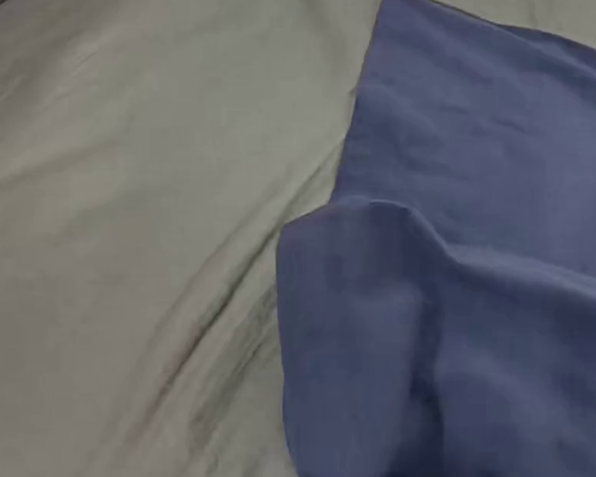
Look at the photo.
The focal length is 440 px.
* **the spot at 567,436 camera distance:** 4.7 inches
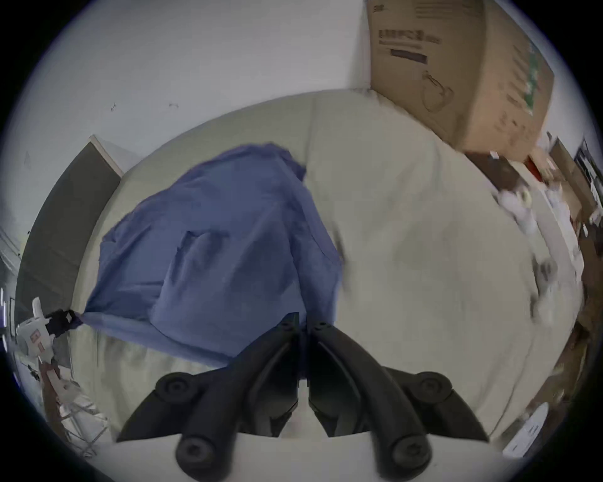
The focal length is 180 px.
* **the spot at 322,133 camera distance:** 14.4 inches
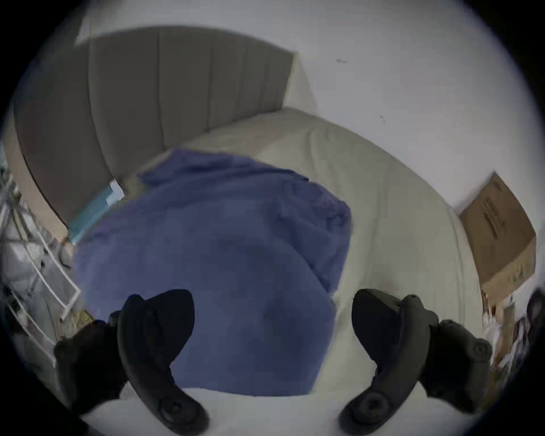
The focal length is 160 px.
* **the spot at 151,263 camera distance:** 6.4 inches
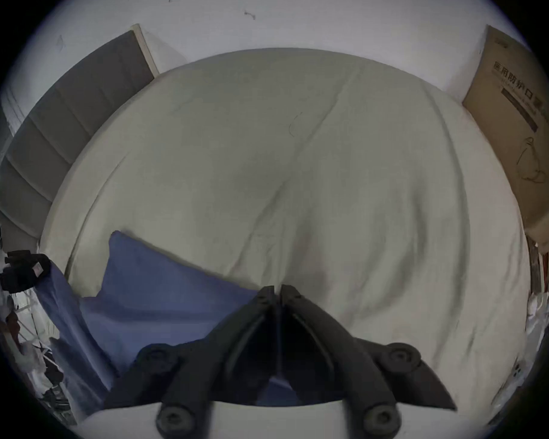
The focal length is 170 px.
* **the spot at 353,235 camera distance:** 5.0 inches
